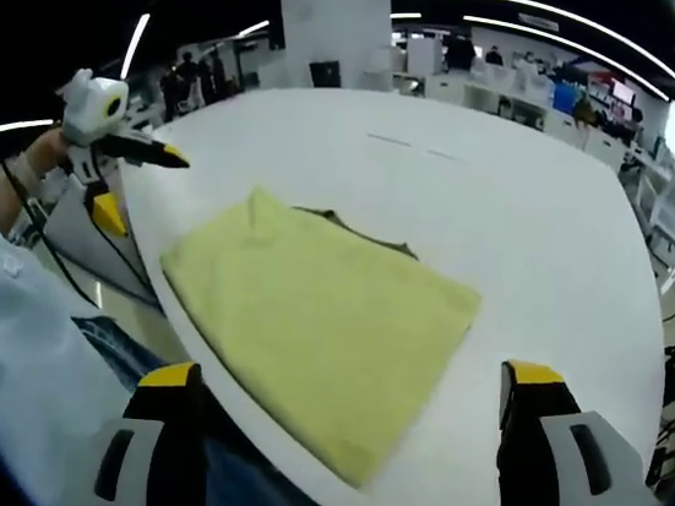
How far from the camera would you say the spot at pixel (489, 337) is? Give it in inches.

8.2 inches.

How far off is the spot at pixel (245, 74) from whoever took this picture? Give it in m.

4.391 meters.

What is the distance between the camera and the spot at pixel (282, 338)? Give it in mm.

232 millimeters.

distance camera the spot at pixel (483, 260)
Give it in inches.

11.0 inches.

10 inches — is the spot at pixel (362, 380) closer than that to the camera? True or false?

True.

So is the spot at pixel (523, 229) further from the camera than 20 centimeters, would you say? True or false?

True.

